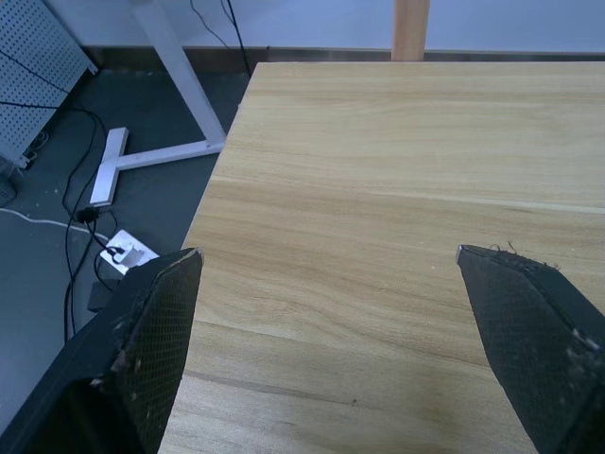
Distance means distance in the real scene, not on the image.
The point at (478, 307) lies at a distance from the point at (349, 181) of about 13 cm.
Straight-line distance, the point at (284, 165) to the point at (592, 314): 18 cm.
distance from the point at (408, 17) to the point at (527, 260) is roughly 20 cm
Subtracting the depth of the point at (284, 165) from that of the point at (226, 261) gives -3 cm.
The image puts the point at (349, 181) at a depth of 21 cm.
